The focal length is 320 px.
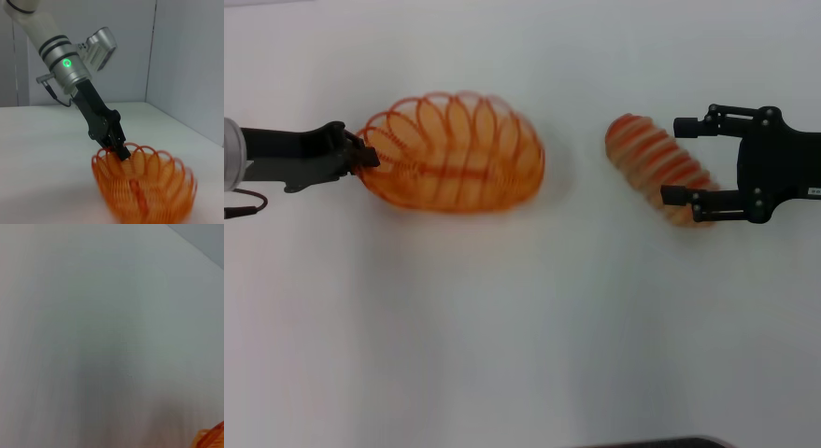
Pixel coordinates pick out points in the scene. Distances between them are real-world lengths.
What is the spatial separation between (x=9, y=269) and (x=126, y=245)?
12.9cm

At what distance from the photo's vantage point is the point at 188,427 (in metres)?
0.273

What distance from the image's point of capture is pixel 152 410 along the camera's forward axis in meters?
0.249

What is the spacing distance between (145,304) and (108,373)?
3.34 inches

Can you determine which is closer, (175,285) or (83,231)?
(83,231)

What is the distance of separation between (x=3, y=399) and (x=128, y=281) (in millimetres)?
153

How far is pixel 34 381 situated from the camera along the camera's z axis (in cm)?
18.9

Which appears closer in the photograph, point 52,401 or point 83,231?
point 52,401

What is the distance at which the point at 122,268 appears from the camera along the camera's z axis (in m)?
0.281

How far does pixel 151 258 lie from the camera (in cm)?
31.5

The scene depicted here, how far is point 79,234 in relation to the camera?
256 mm

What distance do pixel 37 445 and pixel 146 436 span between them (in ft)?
0.297

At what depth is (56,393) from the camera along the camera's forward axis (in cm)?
19.7

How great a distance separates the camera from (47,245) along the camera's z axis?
0.752 ft

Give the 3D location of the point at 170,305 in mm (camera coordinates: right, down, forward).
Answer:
(56, -29, 312)

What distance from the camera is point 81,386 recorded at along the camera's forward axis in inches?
8.30

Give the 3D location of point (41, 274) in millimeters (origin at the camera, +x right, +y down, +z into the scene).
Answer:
(-48, -42, 217)

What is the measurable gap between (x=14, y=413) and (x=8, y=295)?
7.1cm

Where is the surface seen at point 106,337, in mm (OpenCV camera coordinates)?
(-4, 1, 240)

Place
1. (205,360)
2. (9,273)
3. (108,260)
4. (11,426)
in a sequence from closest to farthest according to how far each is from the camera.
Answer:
(11,426)
(9,273)
(108,260)
(205,360)

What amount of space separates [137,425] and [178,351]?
9.1 cm

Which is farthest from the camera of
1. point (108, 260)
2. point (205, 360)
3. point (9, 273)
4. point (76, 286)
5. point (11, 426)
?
point (205, 360)

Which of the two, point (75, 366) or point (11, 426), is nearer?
point (11, 426)
